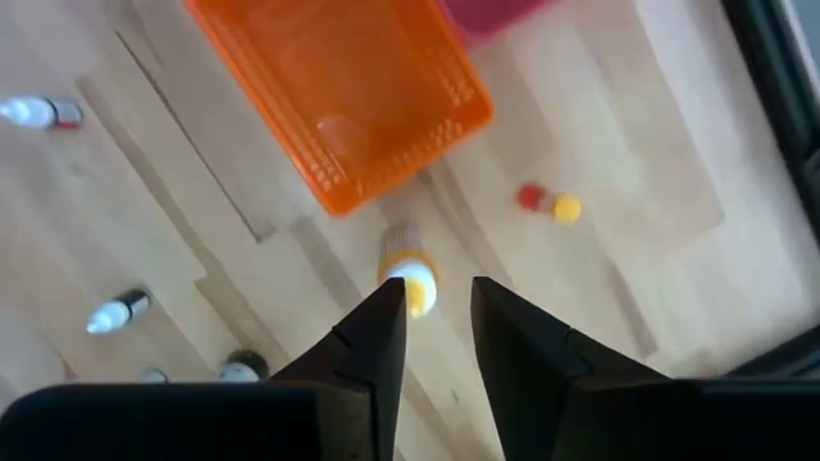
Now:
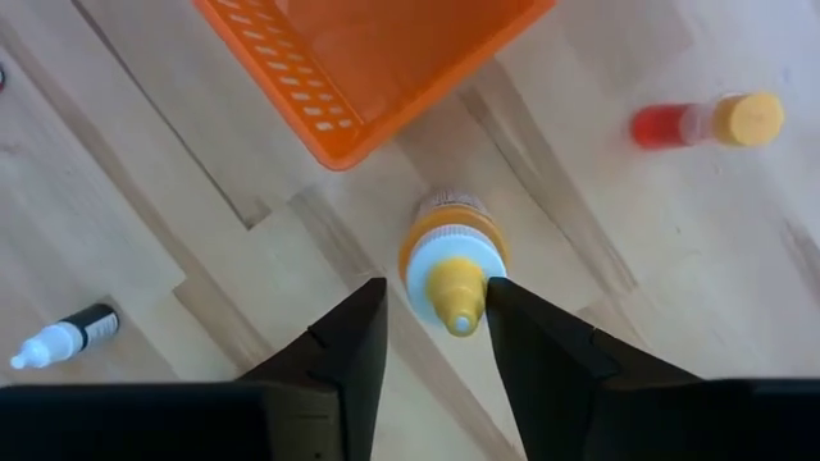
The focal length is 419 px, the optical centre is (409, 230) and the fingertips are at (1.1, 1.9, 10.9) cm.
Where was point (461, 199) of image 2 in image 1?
[412, 237]
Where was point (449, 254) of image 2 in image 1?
[411, 277]
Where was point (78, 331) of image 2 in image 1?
[127, 308]
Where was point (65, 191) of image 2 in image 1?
[120, 205]
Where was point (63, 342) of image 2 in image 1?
[118, 316]
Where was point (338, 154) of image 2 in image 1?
[340, 207]
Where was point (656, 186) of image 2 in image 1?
[531, 234]
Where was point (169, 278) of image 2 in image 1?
[193, 273]
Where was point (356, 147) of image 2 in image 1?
[351, 205]
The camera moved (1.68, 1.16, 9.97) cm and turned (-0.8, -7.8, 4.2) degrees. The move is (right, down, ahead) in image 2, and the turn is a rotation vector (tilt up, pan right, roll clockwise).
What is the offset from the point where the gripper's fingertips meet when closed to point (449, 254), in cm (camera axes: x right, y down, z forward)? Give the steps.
In image 1: (411, 277)
Lens distortion: small, but the point shifts too little to triangulate reliably
Depth ~ 11.3 cm
Right of the camera = (x - centre x) * depth / focal length = (449 - 409) * 11.3 / 419 = 1.1 cm
Down from the camera = (y - centre y) * depth / focal length = (254 - 230) * 11.3 / 419 = 0.6 cm
From the fingertips = (right, down, depth) - fingertips = (1.1, 0.6, 11.3) - (1.1, 1.9, 10.9) = (0.0, -1.3, 0.4) cm
Would the fingertips close on that exact spot? maybe
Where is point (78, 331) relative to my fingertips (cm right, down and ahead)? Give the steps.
In image 1: (127, 308)
Lens distortion: small
Corrected for the turn = (127, 308) rotated by (0.8, 7.8, -4.2) degrees = (209, 313)
Parallax in x = 209 - 78 = 131 px
Pixels from centre = 209 - 409 = -200 px
Depth = (focal length * move right - pixels from centre * move ahead) / parallax = (419 * 1.68 - (-200) * 9.97) / 131 = (703.92 - (-1994)) / 131 = 2697.92 / 131 = 20.6 cm
Right of the camera ~ -16.5 cm
Down from the camera ~ 5.0 cm
From the fingertips = (right, down, depth) - fingertips = (-16.5, 5.0, 20.6) - (1.1, 1.9, 10.9) = (-17.6, 3.1, 9.7) cm
Would the fingertips close on that exact spot? no
